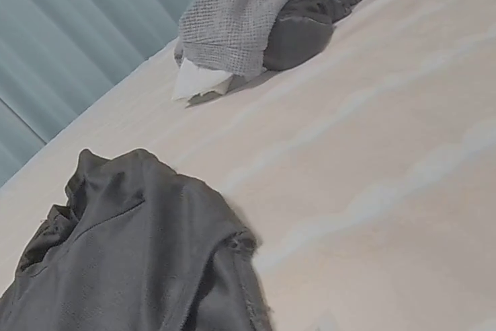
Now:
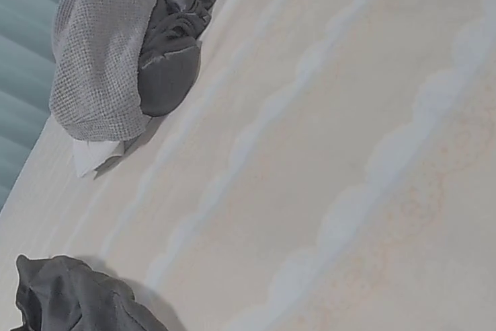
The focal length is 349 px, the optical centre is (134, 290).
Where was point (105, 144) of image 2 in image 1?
[215, 73]
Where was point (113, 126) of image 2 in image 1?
[233, 56]
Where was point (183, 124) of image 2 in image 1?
[298, 79]
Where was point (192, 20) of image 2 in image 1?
[335, 5]
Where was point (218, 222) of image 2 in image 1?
[312, 150]
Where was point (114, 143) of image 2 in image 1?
[225, 75]
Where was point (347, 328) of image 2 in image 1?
[420, 239]
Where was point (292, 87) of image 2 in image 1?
[413, 72]
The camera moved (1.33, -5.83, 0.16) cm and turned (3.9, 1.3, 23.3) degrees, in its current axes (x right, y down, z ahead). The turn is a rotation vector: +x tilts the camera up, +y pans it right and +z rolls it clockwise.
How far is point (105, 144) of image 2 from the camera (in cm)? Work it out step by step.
Same point in image 1: (215, 73)
Lens distortion: too large to triangulate
Estimated depth ≈ 28.7 cm
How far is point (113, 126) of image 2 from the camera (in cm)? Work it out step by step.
Same point in image 1: (233, 56)
Lens distortion: too large to triangulate
Estimated depth ≈ 25.7 cm
